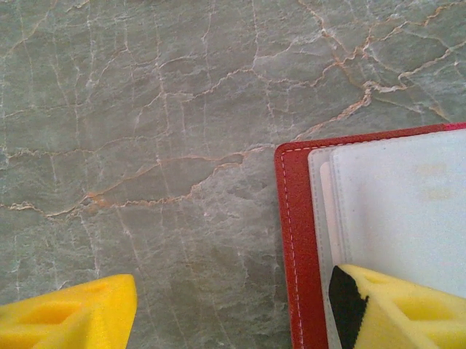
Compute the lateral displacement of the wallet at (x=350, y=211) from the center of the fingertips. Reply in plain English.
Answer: The side offset from the fingertips to the wallet at (x=350, y=211) works out to 41 mm to the right.
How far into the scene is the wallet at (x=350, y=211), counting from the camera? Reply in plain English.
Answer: In this image, the depth of the wallet at (x=350, y=211) is roughly 101 mm.
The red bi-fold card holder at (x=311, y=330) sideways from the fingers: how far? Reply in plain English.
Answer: The TCP must translate sideways to align with the red bi-fold card holder at (x=311, y=330), by 28 mm to the right.
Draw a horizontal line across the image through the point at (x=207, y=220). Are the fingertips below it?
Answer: Yes.
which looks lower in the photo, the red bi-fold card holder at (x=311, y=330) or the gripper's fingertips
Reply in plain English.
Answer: The red bi-fold card holder at (x=311, y=330) is lower in the photo.
